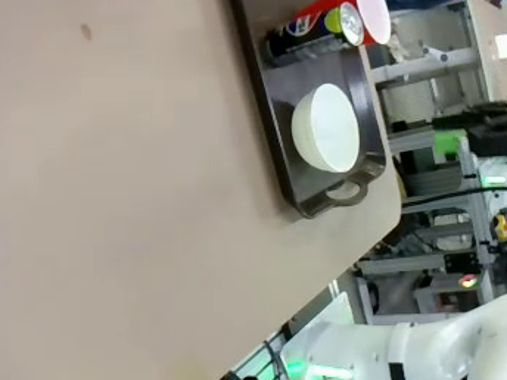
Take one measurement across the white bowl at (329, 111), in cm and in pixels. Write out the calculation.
True size ≈ 12.6 cm
Edge pixels: (325, 84), (325, 170)
Size in the image = 170 - 84 = 86 px
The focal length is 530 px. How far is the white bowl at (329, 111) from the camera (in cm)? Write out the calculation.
Distance = focal length * true size / size in the image = 530 * 12.6 / 86 = 77.7 cm
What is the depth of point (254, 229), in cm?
70.4
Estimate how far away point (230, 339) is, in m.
0.64
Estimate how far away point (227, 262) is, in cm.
64.3
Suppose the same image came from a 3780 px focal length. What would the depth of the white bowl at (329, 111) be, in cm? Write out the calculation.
Distance = focal length * true size / size in the image = 3780 * 12.6 / 86 = 553.8 cm
